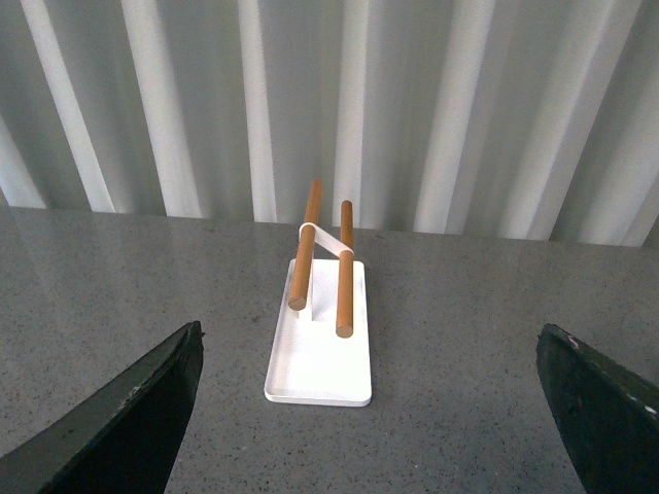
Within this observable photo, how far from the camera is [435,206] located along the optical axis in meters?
0.697

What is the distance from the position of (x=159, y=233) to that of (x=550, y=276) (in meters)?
0.629

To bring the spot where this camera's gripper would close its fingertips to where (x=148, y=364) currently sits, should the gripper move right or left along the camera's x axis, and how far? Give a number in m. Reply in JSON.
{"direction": "left", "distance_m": 0.044}

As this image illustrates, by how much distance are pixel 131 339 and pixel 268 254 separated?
235 mm

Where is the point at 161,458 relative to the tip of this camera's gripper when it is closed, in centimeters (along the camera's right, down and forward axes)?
(-4.2, 1.9, -2.1)

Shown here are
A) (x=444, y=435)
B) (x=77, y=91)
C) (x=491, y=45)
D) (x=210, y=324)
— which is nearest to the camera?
(x=444, y=435)

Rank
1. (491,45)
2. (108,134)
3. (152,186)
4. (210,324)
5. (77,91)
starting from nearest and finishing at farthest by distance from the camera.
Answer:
1. (210,324)
2. (491,45)
3. (77,91)
4. (108,134)
5. (152,186)

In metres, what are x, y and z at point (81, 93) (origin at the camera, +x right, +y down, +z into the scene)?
(-0.367, -0.237, 0.603)

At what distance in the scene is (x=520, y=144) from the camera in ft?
2.196

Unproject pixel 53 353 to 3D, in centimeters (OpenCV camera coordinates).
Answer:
(-30.8, 11.2, 45.4)

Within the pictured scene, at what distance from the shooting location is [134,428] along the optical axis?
7.1cm

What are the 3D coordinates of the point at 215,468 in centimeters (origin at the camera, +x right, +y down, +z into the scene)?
(-9.7, 18.4, 34.8)

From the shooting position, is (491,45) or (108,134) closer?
(491,45)

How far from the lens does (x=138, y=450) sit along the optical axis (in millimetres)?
73

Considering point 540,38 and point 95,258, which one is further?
point 95,258

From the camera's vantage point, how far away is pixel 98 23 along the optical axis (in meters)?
0.583

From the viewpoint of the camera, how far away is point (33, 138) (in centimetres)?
69.9

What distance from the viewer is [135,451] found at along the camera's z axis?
7.2 cm

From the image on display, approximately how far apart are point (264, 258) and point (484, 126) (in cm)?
39.5

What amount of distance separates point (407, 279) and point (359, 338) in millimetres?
149

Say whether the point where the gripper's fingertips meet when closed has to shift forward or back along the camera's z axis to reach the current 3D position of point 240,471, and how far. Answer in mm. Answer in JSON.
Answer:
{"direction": "forward", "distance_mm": 245}

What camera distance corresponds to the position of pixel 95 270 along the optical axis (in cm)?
59.3

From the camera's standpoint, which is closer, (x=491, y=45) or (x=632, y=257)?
(x=491, y=45)

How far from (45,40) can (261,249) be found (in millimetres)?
410

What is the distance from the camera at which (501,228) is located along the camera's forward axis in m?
0.757

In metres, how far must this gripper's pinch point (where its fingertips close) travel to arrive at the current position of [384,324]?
0.420

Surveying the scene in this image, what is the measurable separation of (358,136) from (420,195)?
16.2 centimetres
